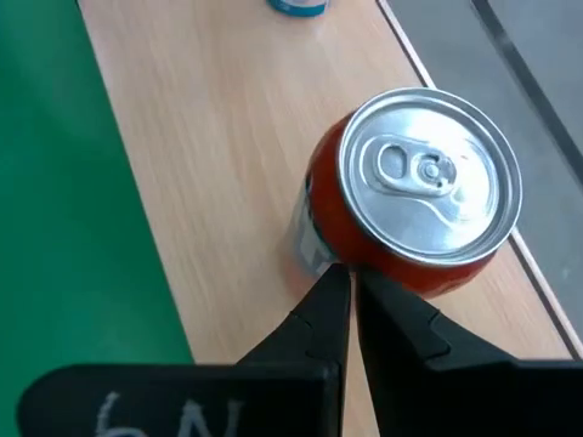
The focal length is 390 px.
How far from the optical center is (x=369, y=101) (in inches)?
4.37

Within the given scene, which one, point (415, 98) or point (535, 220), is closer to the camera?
point (415, 98)

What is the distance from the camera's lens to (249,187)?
9.11 inches

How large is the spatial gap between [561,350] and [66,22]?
1.334 feet

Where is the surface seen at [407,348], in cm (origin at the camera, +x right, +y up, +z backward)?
(1.9, -2.2, -6.5)

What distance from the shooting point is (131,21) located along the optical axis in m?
0.258

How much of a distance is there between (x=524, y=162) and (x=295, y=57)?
1314 millimetres

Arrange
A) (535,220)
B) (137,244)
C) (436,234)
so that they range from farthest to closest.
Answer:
(535,220) → (137,244) → (436,234)

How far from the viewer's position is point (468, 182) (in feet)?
0.356

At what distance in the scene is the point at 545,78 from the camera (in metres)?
1.440

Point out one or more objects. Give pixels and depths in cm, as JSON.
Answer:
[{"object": "red can", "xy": [414, 193], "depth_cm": 10.5}, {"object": "shelf", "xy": [215, 182], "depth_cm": 23.0}]

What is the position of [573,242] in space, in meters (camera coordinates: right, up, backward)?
(0.928, -0.078, -1.220)

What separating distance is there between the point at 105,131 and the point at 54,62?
0.068 meters

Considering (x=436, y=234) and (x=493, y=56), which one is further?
(x=493, y=56)

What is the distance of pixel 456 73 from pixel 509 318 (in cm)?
139.3

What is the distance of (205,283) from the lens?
0.212 metres

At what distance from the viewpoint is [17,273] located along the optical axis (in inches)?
9.71

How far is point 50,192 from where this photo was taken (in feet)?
0.867
